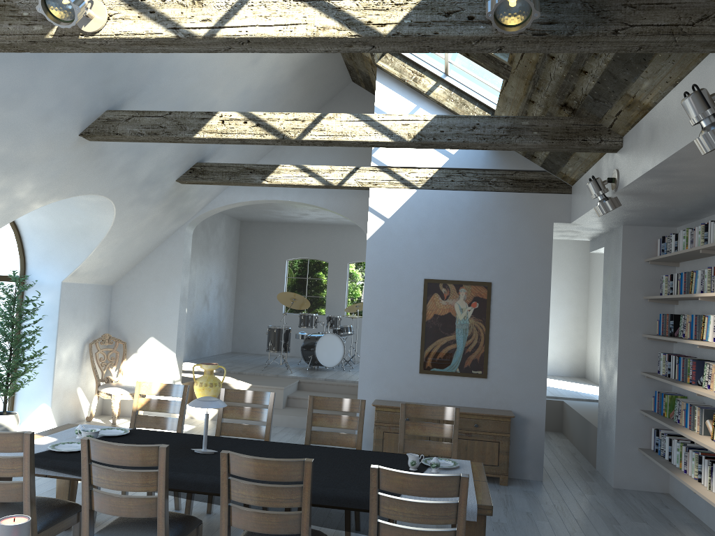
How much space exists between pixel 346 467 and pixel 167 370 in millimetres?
5355

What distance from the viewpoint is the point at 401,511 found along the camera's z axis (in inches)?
115

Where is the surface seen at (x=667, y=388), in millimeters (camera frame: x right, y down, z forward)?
(3233, 1257, 6464)

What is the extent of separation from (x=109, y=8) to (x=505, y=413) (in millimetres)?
5156

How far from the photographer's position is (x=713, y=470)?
495 centimetres

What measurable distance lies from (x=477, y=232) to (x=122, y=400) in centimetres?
544

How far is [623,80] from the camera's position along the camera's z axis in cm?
401

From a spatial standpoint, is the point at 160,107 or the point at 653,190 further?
the point at 160,107

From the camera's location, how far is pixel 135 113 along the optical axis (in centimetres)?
538

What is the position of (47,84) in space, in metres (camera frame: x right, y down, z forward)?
(-2.35, -1.39, 4.69)

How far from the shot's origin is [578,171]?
20.2 feet

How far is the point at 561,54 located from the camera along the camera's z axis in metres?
4.18

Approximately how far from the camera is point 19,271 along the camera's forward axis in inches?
300

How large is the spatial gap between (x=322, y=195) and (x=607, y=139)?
14.3 ft

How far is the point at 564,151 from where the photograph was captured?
16.4 ft

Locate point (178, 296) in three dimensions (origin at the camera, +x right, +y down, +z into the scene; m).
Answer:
(-2.50, 0.40, 8.63)

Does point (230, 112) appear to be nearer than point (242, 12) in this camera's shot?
No

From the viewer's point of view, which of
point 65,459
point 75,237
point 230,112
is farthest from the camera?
point 75,237

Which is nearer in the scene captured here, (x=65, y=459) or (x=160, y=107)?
(x=65, y=459)

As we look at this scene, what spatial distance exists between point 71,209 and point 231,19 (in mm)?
4764

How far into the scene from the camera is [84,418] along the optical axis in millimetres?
8257

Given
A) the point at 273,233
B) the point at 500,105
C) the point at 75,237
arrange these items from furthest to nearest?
1. the point at 273,233
2. the point at 75,237
3. the point at 500,105

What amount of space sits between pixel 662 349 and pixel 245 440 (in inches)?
178
